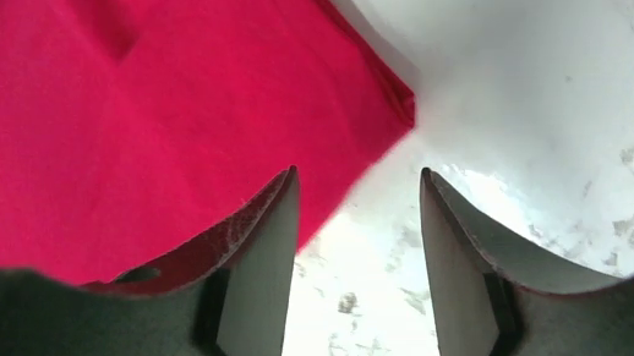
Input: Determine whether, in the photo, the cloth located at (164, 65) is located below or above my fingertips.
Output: Above.
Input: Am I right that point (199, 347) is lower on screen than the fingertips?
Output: Yes.
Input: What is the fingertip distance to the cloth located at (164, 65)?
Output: 5.2 inches.
